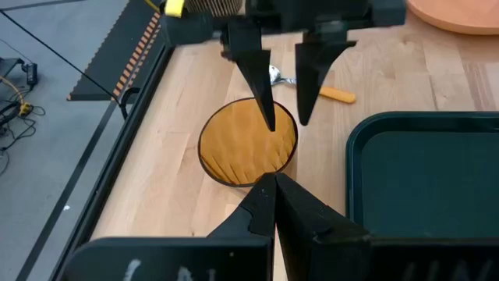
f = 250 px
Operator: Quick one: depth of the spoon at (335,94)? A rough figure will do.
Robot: around 40 cm
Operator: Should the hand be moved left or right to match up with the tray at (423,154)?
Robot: right
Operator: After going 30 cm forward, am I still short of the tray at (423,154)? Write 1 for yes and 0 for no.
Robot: 0
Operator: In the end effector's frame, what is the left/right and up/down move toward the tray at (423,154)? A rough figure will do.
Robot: right: 21 cm and down: 7 cm
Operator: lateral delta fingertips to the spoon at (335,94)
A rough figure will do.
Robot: right: 12 cm
